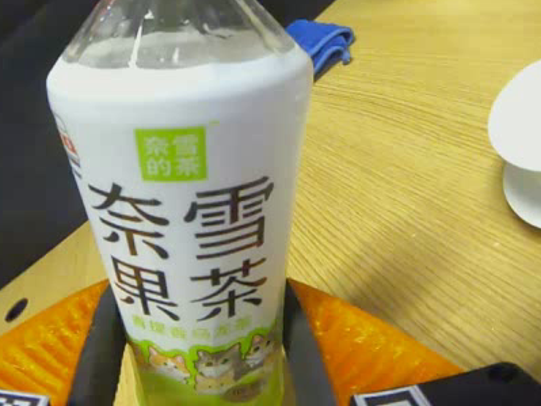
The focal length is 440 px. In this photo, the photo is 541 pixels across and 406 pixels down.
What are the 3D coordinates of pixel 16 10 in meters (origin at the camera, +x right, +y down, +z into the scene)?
(-0.338, -0.280, 0.451)

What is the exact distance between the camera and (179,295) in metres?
0.10

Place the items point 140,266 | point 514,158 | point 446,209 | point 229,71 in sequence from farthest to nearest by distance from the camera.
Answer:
1. point 446,209
2. point 514,158
3. point 140,266
4. point 229,71

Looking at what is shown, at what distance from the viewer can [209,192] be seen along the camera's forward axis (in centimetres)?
8.0

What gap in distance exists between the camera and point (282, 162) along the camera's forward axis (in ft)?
0.29

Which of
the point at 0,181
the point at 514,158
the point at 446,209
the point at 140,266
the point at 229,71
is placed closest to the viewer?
the point at 229,71

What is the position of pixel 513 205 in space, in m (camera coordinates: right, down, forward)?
(0.135, 0.010, 0.216)

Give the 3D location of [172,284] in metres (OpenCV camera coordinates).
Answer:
(-0.021, 0.021, 0.094)

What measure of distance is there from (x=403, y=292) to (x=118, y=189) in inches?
8.26

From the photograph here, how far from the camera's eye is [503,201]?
244 millimetres

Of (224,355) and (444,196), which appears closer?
(224,355)

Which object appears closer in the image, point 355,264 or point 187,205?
point 187,205

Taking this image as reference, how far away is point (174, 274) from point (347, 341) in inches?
2.09

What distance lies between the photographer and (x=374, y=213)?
31.1 cm

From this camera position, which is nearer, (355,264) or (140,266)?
(140,266)

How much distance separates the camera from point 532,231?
8.46 inches

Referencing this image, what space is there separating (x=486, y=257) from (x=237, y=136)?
0.21 metres

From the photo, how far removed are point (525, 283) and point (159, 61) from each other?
0.22m

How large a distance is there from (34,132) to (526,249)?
611 mm

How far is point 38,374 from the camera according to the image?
86mm

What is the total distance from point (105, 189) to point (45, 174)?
1.978ft

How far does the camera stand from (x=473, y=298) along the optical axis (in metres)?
0.21

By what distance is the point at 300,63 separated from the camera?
3.13 inches
